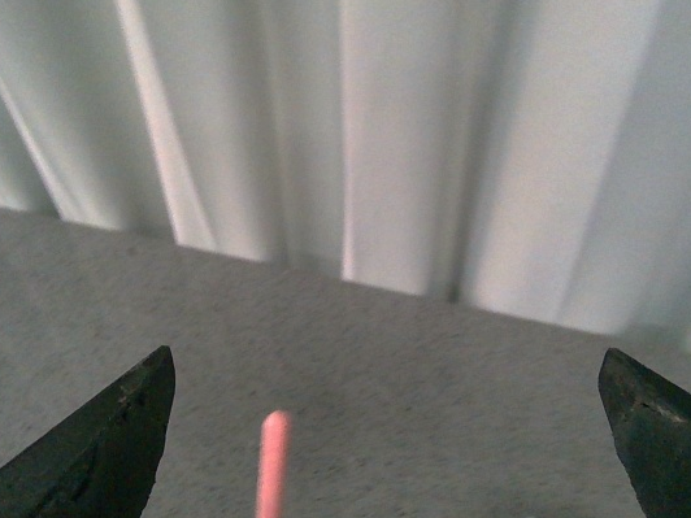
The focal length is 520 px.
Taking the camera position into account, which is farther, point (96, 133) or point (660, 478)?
point (96, 133)

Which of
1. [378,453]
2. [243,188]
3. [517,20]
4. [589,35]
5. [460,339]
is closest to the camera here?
[589,35]

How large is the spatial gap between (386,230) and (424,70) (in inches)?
5.80

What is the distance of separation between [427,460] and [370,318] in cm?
14.0

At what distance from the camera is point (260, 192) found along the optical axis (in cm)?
50.4

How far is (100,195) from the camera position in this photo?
0.550m

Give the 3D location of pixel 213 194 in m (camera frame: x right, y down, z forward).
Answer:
(-0.125, -0.062, 0.485)

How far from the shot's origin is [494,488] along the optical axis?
35.7 cm

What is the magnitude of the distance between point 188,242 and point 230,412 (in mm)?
213

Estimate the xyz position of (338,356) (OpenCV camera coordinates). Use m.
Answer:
(-0.006, 0.083, 0.443)

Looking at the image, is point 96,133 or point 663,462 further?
point 96,133

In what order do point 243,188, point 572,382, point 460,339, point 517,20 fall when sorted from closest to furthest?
point 517,20 < point 572,382 < point 460,339 < point 243,188

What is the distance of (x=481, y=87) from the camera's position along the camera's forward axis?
1.286 ft

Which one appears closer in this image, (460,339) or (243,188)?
(460,339)

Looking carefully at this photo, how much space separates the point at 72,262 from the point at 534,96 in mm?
469

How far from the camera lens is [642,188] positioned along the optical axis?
361 mm

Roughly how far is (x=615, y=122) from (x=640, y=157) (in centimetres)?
3.7

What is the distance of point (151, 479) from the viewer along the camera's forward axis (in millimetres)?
90

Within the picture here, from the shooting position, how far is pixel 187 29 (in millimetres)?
377

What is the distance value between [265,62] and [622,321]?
38.8 centimetres

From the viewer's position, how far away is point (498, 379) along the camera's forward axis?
1.387 ft

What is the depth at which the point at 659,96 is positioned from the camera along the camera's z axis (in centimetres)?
31.1

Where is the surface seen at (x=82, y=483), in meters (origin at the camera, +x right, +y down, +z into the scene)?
(-0.036, 0.031, 0.070)
